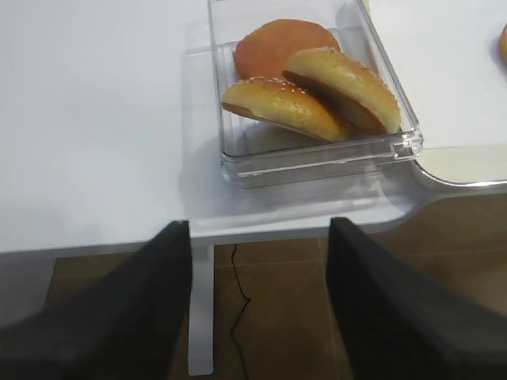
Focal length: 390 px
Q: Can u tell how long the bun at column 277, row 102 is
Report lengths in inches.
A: 3.2
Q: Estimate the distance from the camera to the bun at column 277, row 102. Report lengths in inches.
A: 9.4
